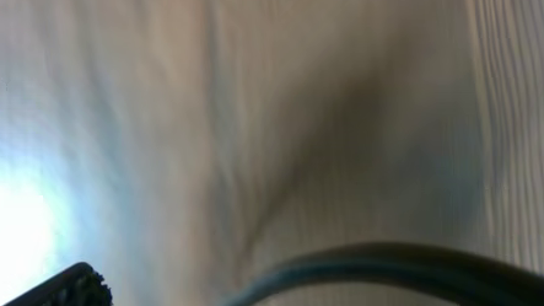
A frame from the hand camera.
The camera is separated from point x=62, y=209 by 0.207m.
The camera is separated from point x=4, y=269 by 0.200m.
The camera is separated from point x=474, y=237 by 0.278m.
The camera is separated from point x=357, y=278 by 0.253m.
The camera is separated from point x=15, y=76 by 0.202m.
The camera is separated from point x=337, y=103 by 0.250m.
